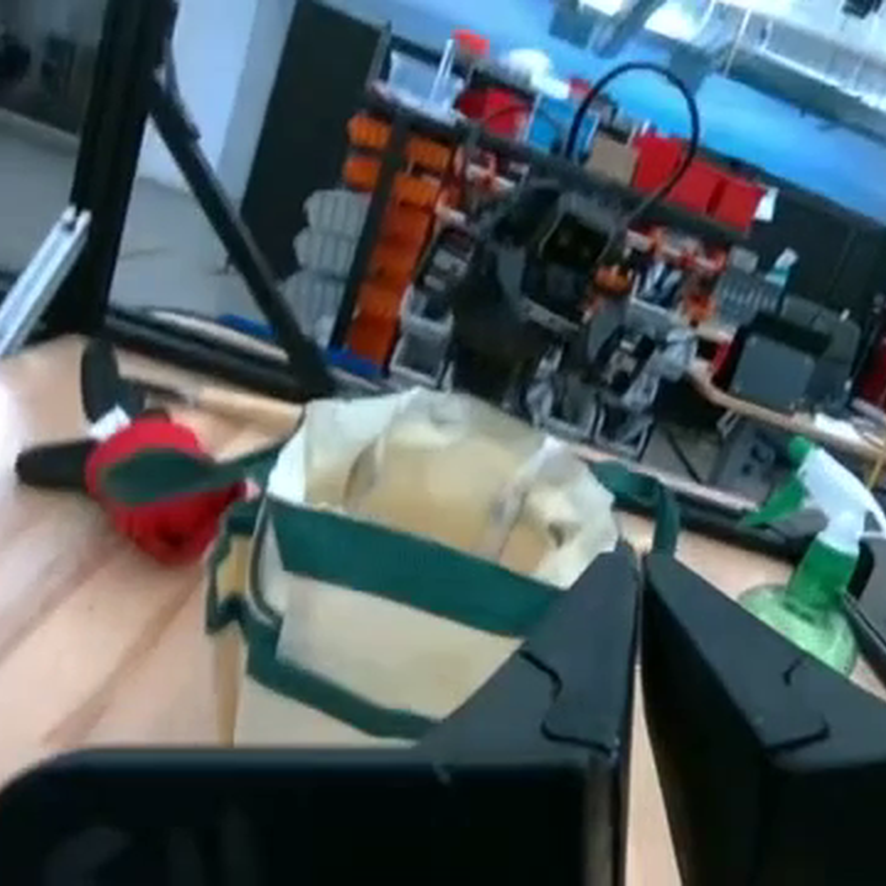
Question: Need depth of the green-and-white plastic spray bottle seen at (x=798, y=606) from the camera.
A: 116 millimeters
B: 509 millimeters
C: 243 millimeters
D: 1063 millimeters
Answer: B

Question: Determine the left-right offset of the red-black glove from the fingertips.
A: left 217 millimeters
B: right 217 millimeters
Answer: A

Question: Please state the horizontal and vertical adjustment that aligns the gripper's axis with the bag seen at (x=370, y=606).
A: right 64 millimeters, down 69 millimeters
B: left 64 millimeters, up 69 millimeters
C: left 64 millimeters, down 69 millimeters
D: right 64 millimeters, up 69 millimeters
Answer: C

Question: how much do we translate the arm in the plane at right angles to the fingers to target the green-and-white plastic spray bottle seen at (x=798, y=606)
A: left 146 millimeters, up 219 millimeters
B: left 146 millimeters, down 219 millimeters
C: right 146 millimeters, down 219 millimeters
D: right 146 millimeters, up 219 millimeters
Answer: C

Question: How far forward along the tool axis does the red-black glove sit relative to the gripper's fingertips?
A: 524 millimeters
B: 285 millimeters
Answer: B

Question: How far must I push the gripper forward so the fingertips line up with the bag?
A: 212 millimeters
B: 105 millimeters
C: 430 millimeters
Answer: B

